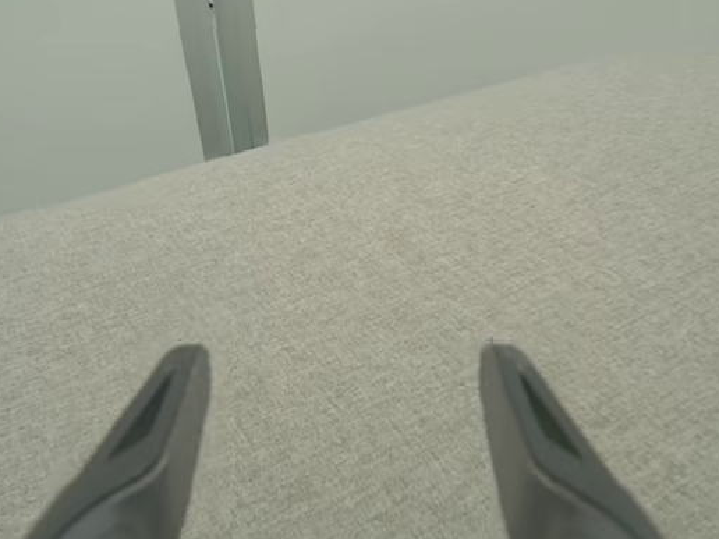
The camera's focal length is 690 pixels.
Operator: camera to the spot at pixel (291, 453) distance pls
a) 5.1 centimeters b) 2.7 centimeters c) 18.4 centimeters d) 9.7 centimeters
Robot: c
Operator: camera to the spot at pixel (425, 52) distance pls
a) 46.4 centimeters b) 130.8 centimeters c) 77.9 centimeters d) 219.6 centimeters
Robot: c
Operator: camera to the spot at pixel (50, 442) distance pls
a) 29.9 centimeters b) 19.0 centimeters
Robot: b
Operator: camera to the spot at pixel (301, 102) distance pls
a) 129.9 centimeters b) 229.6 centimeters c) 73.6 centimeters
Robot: c
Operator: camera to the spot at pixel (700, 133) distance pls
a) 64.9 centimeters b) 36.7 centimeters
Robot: b
